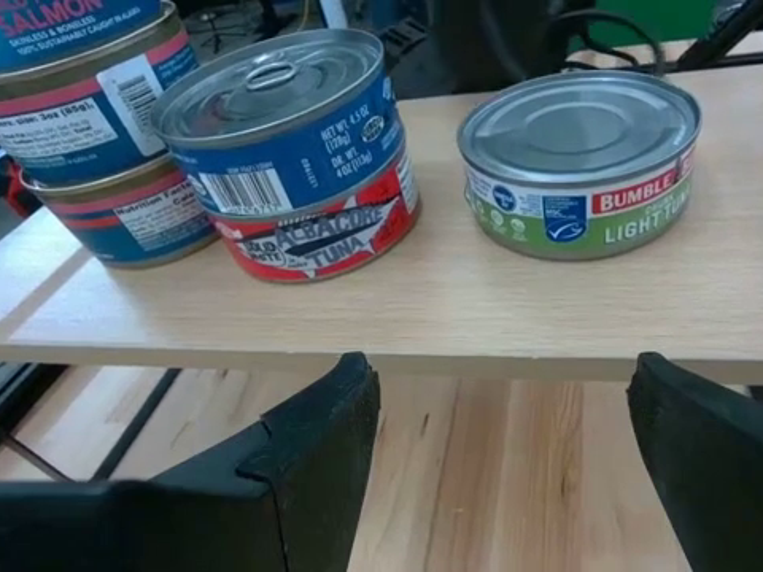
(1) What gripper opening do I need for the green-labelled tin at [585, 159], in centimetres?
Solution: about 7.3 centimetres
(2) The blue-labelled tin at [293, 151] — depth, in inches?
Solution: about 6.3 inches
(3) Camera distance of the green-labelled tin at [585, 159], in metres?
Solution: about 0.164 metres
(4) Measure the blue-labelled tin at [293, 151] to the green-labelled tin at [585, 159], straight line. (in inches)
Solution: about 3.6 inches
